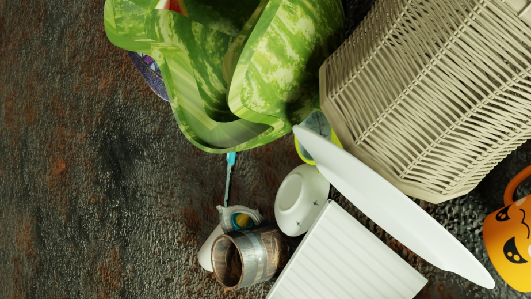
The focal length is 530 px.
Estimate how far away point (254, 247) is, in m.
0.70
